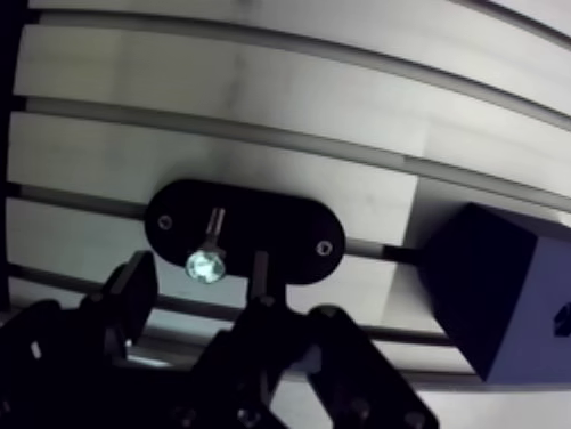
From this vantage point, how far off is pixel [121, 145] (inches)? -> Maybe 8 inches.
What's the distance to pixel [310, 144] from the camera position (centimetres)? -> Estimated at 23 centimetres.
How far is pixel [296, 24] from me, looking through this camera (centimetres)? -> 21 centimetres.
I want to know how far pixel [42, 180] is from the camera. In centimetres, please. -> Estimated at 22 centimetres.
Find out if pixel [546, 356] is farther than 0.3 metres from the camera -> no
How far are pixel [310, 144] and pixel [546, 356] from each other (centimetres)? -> Estimated: 16 centimetres.
